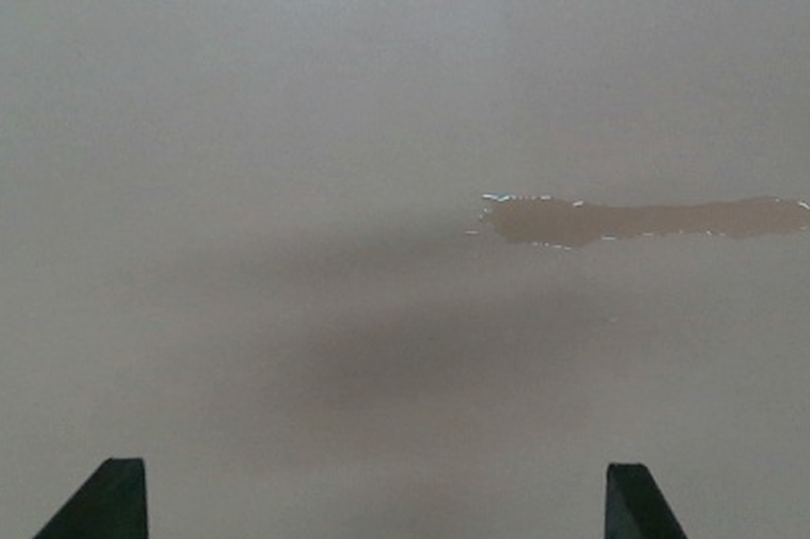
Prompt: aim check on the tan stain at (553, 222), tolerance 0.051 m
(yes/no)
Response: no

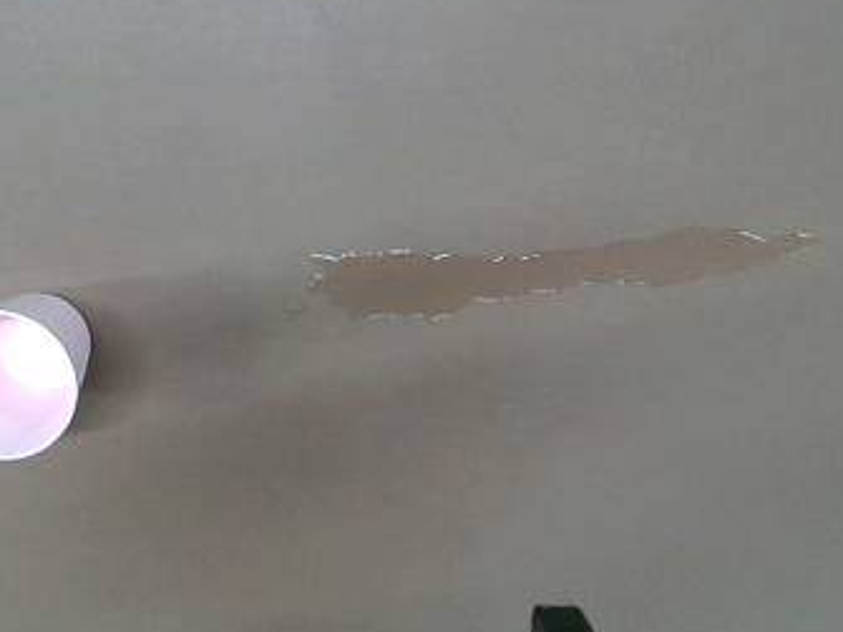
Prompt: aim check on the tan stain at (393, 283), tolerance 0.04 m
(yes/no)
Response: no

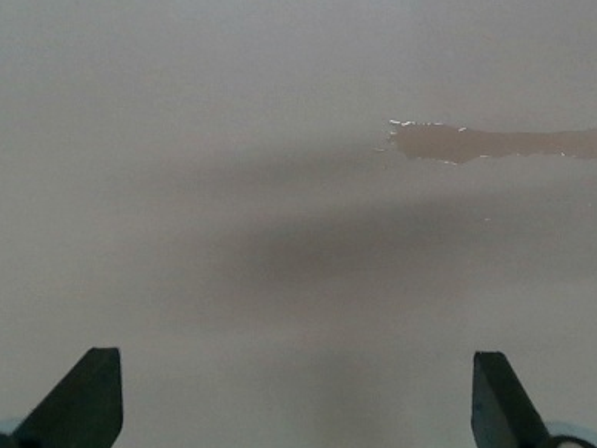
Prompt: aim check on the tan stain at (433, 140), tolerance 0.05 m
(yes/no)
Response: no

